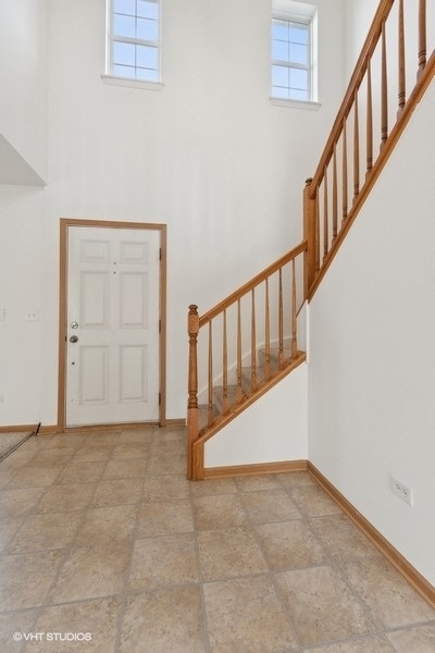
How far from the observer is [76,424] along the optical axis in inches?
133

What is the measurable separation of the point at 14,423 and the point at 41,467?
3.03ft

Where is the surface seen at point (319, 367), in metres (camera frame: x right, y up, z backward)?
(0.73, -0.29, -2.35)

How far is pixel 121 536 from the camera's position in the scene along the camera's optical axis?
1.78 metres

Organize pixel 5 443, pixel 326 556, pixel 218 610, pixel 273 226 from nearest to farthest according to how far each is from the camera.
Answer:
pixel 218 610 → pixel 326 556 → pixel 5 443 → pixel 273 226

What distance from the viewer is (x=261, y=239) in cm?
369

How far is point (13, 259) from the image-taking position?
324 cm

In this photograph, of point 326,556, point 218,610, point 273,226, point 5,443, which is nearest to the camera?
point 218,610

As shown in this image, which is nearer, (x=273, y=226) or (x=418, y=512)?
(x=418, y=512)

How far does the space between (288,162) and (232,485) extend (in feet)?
11.1

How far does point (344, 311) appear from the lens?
6.71ft

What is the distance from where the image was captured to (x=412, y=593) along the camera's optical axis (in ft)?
4.59

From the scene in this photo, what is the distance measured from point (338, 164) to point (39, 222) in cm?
324

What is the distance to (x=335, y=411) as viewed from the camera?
2146 millimetres

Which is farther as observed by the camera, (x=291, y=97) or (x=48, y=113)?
(x=291, y=97)

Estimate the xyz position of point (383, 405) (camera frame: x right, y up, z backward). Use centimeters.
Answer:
(85, -40, -168)

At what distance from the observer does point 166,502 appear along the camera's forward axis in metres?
2.10

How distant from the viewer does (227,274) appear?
3619mm

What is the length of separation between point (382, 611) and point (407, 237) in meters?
1.58

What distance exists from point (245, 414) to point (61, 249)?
8.01 ft

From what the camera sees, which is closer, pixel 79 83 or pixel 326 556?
pixel 326 556

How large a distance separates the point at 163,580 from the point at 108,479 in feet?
3.57

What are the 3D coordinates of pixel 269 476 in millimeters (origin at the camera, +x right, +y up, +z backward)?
(384, -1112, -2439)
